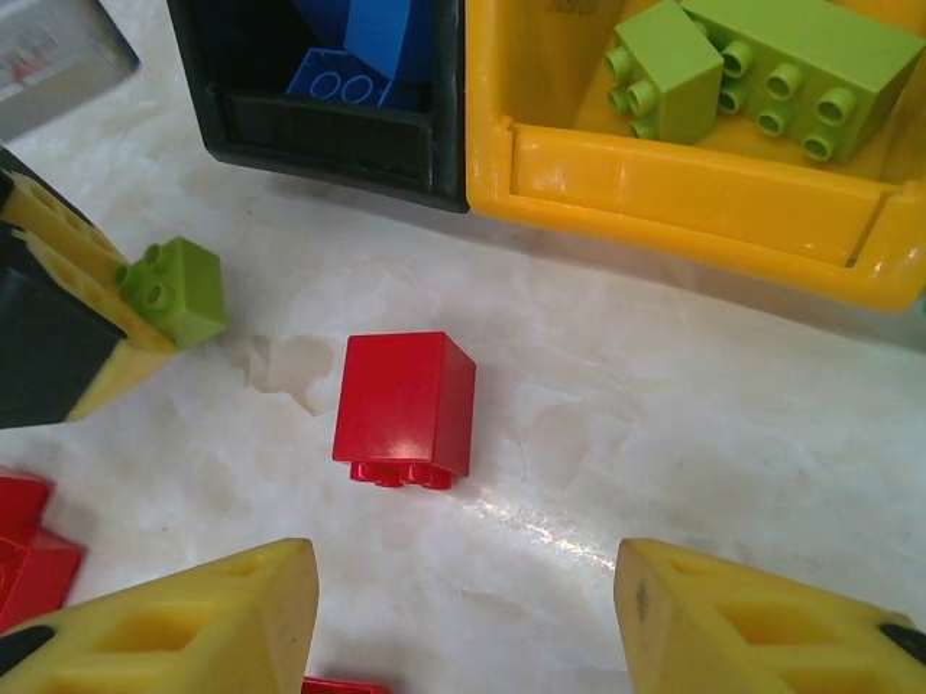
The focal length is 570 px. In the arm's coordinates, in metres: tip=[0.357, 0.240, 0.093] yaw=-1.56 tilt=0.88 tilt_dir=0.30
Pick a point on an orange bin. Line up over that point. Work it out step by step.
Orange bin: at (738, 201)
Going straight down, the gripper lands at: (557, 573)
Offset right in the image ≈ 0.059 m
Offset up in the image ≈ 0.085 m
Image right, in the arm's axes = (cos(yaw), sin(yaw)) = (cos(-1.56), sin(-1.56)) = (0.011, -1.000)
Image up, in the arm's axes = (-sin(yaw), cos(yaw)) = (1.000, 0.011)
Move = offset right × image right + offset up × image up = 0.059 × (0.011, -1.000) + 0.085 × (1.000, 0.011) = (0.086, -0.058) m
New position = tip + move = (0.357, 0.240) + (0.086, -0.058) = (0.443, 0.182) m
Length of the move = √(0.086² + (-0.058)²) = 0.104 m
Already lined up (within 0.02 m)? 0.104 ≥ 0.02, so no
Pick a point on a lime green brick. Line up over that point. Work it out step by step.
Lime green brick: at (667, 68)
Going straight down, the gripper lands at: (557, 573)
Offset right in the image ≈ 0.049 m
Offset up in the image ≈ 0.136 m
Image right, in the arm's axes = (cos(yaw), sin(yaw)) = (cos(-1.56), sin(-1.56)) = (0.011, -1.000)
Image up, in the arm's axes = (-sin(yaw), cos(yaw)) = (1.000, 0.011)
Move = offset right × image right + offset up × image up = 0.049 × (0.011, -1.000) + 0.136 × (1.000, 0.011) = (0.137, -0.048) m
New position = tip + move = (0.357, 0.240) + (0.137, -0.048) = (0.494, 0.192) m
Length of the move = √(0.137² + (-0.048)²) = 0.145 m
Already lined up (within 0.02 m)? 0.145 ≥ 0.02, so no
